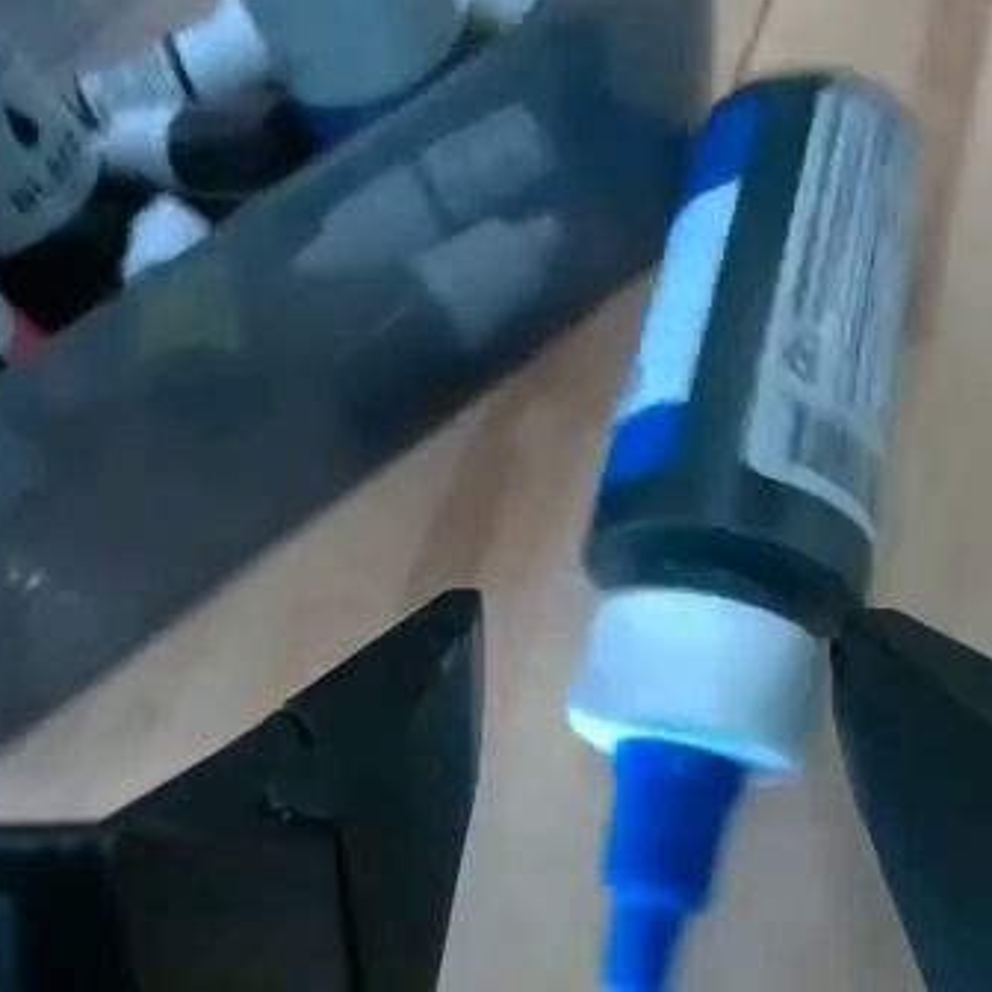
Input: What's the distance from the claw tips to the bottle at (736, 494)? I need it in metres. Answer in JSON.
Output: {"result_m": 0.019}
